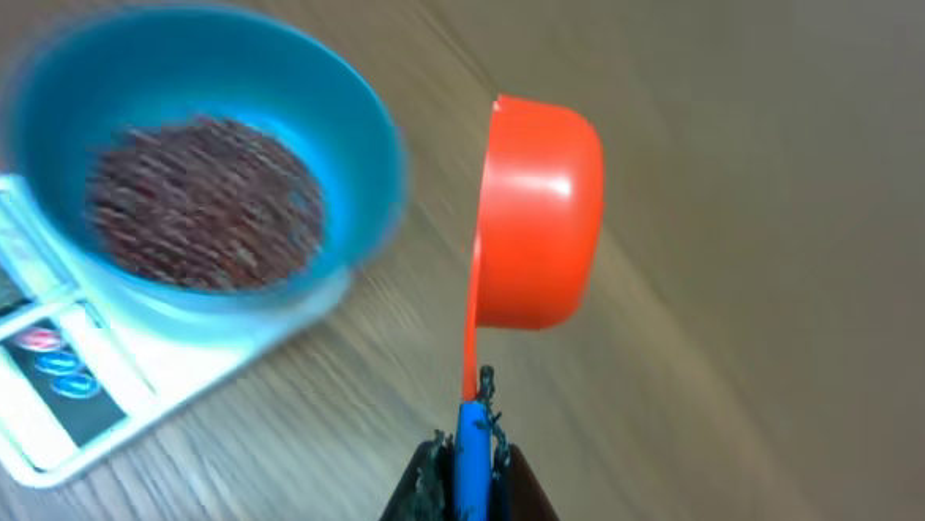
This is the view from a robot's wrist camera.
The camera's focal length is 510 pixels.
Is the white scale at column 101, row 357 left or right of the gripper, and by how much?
19.4 cm left.
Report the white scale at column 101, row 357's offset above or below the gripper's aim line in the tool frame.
7.0 cm down.
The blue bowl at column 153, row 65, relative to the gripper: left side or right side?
Left.
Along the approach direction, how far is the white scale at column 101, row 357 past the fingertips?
14.4 cm.
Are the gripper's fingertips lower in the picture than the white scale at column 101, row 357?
Yes.
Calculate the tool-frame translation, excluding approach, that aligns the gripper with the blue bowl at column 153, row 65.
18.0 cm left / 6.4 cm up.
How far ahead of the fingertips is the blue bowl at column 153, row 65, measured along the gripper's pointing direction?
22.4 cm.
